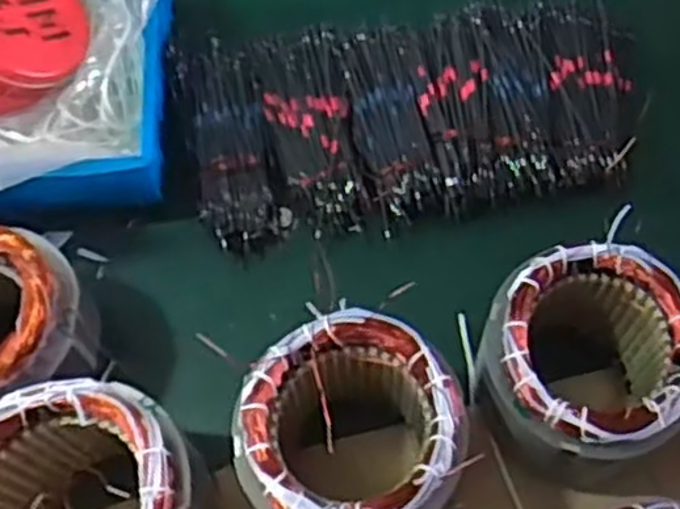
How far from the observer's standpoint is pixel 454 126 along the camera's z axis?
80.9cm

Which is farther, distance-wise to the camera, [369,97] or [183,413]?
[369,97]

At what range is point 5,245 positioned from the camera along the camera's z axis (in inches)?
27.11

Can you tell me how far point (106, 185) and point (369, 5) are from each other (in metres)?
0.33

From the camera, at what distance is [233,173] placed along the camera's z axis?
0.80m

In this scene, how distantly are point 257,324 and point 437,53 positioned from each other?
0.31 m

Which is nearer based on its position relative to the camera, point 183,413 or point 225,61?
point 183,413

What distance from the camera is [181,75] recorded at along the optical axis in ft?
2.81

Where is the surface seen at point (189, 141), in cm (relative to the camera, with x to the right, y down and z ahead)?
(-13.9, -10.6, 82.2)

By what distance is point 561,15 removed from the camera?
856 mm

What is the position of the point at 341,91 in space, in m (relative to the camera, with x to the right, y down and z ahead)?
(0.002, -0.157, 0.832)

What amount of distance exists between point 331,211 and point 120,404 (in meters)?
0.29

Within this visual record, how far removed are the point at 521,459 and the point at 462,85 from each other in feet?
1.15

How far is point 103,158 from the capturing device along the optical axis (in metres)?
0.74

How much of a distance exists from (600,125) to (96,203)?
0.48 meters

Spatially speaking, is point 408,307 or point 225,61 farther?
point 225,61

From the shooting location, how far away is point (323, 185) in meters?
0.81

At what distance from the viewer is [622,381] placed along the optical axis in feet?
2.40

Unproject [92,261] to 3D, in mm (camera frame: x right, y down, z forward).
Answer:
(-220, 5, 812)

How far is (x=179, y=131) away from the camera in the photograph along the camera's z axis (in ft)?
2.72

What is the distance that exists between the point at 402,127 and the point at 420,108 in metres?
0.03
